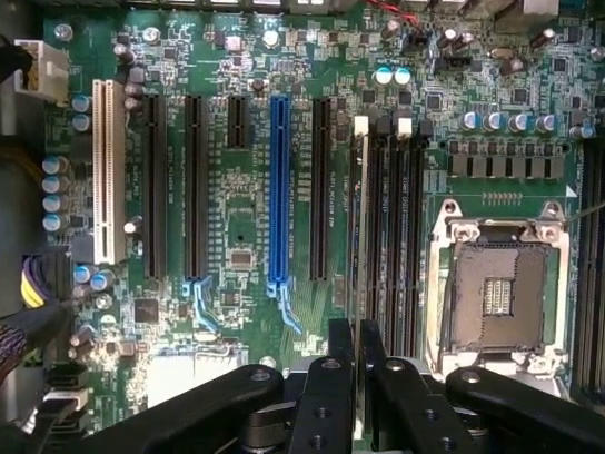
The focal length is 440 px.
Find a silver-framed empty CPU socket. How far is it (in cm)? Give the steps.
Position in the image: (505, 290)
Endpoints: (426, 286), (567, 289)
Span in pixels = √((567 − 426)² + (289 − 286)²) = 141 px
Actual span ≈ 7.8 cm
Distance = focal length × actual span / span in pixels = 440 × 7.8 / 141 = 24.3 cm
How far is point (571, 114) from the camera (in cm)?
22.6
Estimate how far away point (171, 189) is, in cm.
21.8
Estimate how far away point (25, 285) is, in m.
0.184
